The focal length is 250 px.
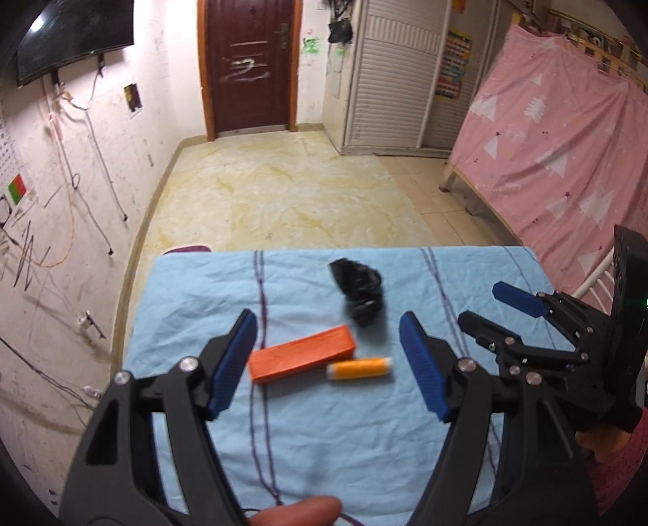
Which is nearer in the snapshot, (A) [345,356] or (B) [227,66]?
(A) [345,356]

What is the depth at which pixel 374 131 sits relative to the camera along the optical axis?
1908 millimetres

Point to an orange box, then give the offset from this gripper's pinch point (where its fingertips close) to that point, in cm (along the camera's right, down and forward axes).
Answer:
(302,358), offset (-2.0, 4.8, 5.7)

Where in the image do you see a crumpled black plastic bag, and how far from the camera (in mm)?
(359,291), 220 mm

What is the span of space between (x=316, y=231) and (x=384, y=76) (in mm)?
1344

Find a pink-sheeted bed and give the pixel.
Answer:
(567, 162)

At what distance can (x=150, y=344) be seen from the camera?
7.42 inches

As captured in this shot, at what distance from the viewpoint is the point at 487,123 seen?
122.3cm

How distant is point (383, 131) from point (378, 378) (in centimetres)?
212.7

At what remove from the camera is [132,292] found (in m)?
1.000

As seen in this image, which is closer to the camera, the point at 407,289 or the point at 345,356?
the point at 345,356

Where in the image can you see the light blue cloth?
(324, 425)

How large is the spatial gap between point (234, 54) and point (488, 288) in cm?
246.4

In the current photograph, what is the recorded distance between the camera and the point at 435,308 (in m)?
0.254

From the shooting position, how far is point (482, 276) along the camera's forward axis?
0.949ft

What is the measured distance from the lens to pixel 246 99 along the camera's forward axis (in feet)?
6.387

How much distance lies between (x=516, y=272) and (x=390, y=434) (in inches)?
11.70

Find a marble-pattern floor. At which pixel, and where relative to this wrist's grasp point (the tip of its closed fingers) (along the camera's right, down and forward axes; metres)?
[284,194], offset (-0.288, -0.432, 1.455)

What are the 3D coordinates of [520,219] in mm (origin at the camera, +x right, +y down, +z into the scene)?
(1137, -213, 1146)

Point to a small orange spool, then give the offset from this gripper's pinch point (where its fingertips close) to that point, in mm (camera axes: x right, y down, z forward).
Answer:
(361, 368), offset (28, 60, 62)

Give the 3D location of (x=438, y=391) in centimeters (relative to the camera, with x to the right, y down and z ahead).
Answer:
(3.6, 4.5, 6.7)

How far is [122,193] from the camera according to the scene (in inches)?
38.16

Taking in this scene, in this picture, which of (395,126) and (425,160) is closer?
(395,126)
